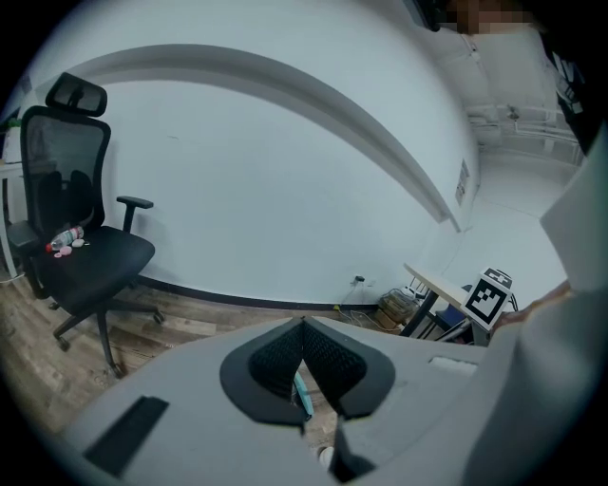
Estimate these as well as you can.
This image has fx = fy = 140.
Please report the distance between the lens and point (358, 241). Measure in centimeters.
The depth is 111.3 centimeters.
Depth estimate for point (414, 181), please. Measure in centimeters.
I'd estimate 108.1 centimeters.
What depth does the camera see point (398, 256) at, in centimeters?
The camera is 137.1 centimeters from point (398, 256).
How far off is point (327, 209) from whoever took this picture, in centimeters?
Point (327, 209) sits about 92.6 centimeters away.
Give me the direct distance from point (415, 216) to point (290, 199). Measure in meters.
My estimate is 1.299 meters.
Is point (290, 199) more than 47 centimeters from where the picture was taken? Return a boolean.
true
